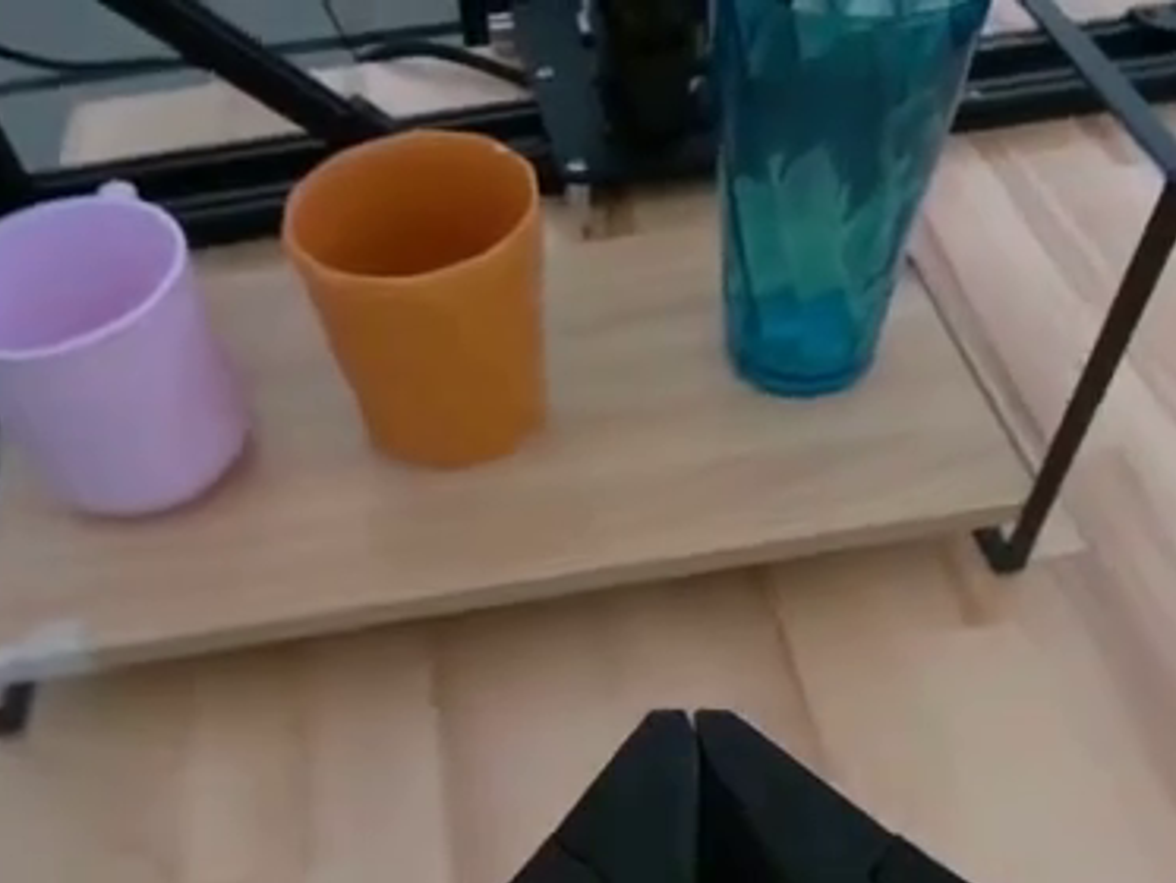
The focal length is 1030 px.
**After turning this image a quarter turn counterclockwise, is the tumbler @ (821, 175) above or below the orange mug @ (420, 291)?
A. below
B. above**
B

**If this photo were rotated a quarter turn clockwise, would the lilac mug @ (80, 348) end up above or below the orange mug @ (420, 291)?
A. below
B. above**
B

**After turning the image 90 degrees counterclockwise, is the lilac mug @ (80, 348) below or above the tumbler @ (821, 175)?
A. below
B. above**
A

